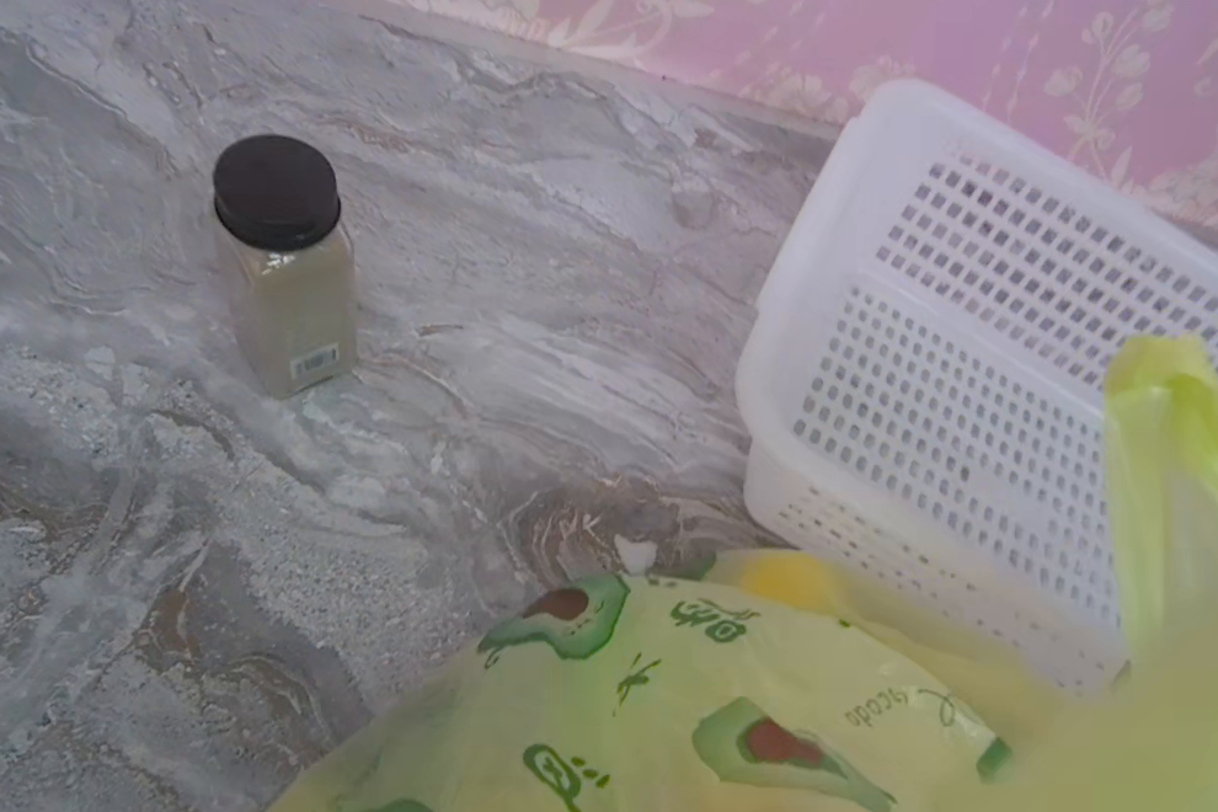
How wide is the bottle where the fingers would close on it in millimetres? No need to be exact.
46 millimetres

What is the true length of the bottle, not its size in pixels in millimetres? No need to be exact.
103 millimetres

depth of the white perforated basket
Use millimetres. No need to be exact.
502 millimetres

